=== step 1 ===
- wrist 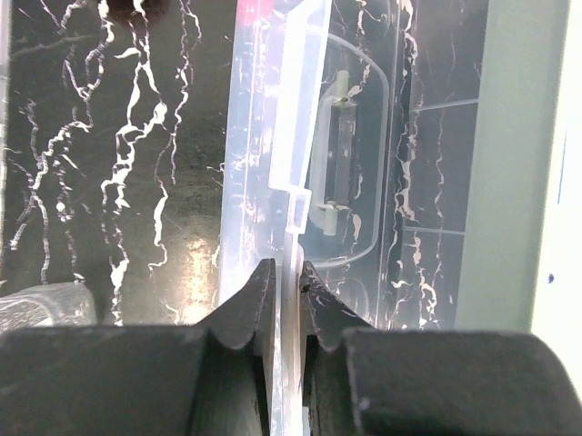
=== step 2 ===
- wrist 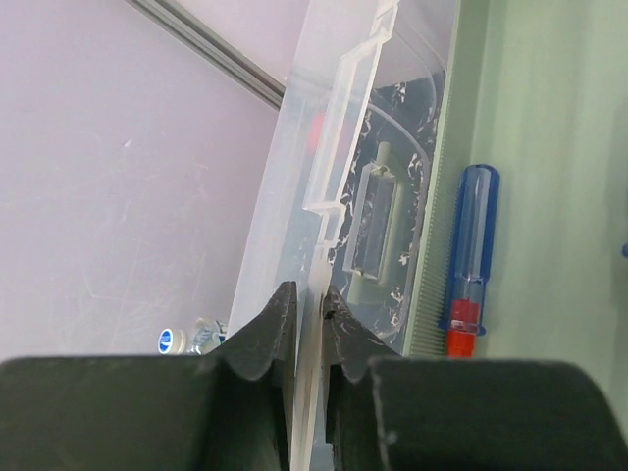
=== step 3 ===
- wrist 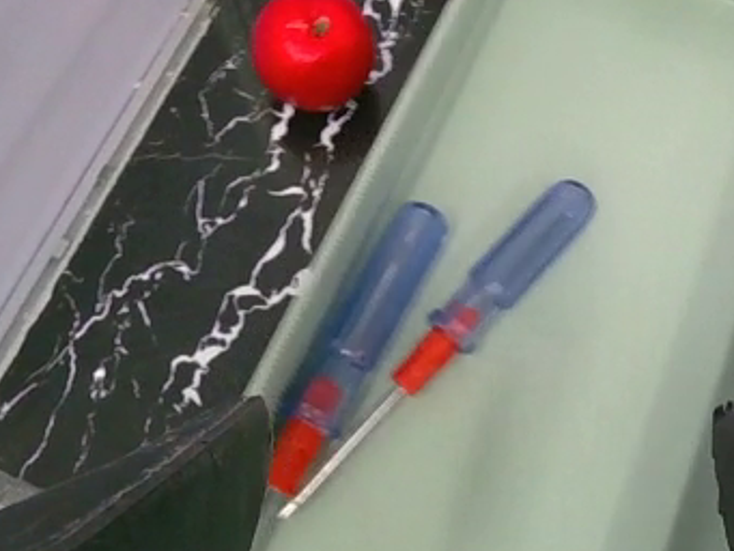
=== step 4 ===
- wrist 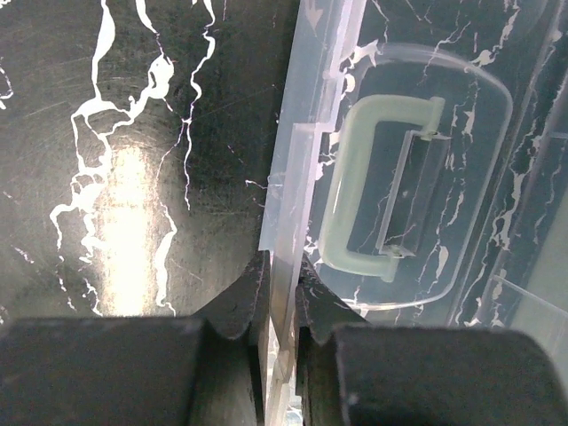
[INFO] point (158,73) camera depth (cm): 17
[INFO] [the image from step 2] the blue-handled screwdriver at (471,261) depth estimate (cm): 28
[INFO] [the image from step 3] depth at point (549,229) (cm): 32
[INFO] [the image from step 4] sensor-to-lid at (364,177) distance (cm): 22
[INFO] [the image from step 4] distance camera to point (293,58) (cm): 18
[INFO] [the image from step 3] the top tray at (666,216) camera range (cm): 33
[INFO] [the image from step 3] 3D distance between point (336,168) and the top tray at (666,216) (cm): 28
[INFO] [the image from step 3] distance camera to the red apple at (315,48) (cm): 53
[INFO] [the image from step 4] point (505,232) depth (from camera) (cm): 27
